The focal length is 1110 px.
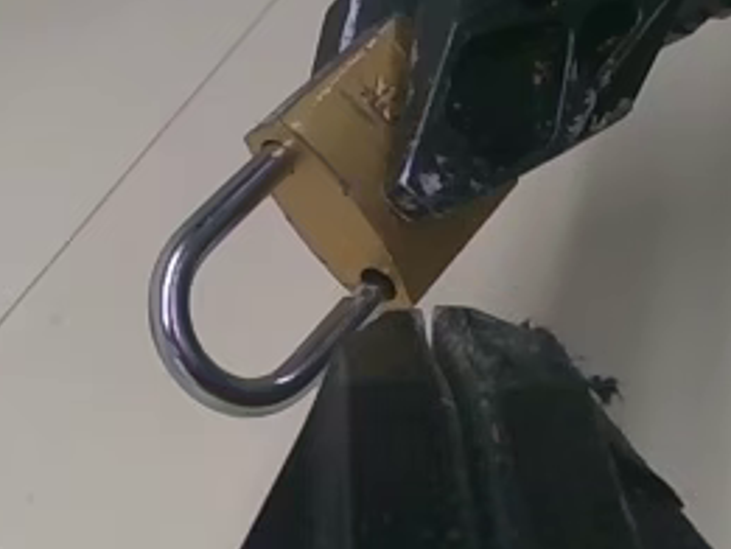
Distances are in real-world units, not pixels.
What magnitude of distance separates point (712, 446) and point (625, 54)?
18.0 cm

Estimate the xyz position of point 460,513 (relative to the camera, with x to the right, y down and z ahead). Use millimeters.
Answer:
(6, 15, 68)

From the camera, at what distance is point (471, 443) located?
73mm

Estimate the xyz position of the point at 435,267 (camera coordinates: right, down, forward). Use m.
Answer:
(0.007, -0.001, 0.107)

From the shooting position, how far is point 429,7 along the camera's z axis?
0.11m

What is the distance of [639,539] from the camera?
0.07 m

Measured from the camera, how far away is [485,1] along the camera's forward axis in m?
0.11

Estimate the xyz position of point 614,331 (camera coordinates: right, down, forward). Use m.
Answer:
(0.070, 0.016, 0.315)

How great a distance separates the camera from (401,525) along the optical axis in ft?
0.22

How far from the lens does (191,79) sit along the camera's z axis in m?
0.52

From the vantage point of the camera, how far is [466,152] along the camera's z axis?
10.6 cm

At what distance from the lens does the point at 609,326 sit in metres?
0.32

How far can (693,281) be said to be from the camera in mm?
322
